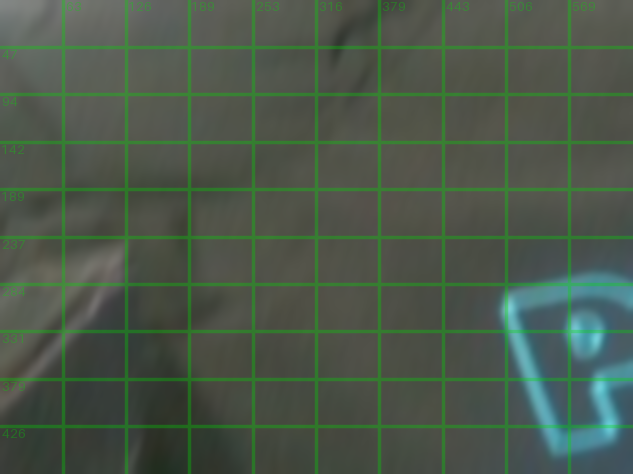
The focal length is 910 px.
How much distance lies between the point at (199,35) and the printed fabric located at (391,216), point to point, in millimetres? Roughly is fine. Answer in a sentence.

The point at (199,35) and the printed fabric located at (391,216) are 111 mm apart.

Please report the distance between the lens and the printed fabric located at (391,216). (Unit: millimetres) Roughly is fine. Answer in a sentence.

Relative to the camera, the printed fabric located at (391,216) sits at a depth of 238 mm.

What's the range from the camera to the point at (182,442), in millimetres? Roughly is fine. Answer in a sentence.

The distance from the camera to the point at (182,442) is 208 mm.

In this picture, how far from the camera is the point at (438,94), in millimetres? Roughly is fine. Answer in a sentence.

The point at (438,94) lies at roughly 266 mm from the camera.

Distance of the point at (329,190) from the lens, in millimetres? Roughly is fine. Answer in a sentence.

The camera sees the point at (329,190) at a depth of 249 mm.

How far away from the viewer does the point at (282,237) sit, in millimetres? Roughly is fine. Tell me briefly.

The depth of the point at (282,237) is 241 mm.

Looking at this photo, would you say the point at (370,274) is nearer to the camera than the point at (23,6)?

yes

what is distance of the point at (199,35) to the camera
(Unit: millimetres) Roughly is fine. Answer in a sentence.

Along the camera's viewing axis, the point at (199,35) is 310 mm out.

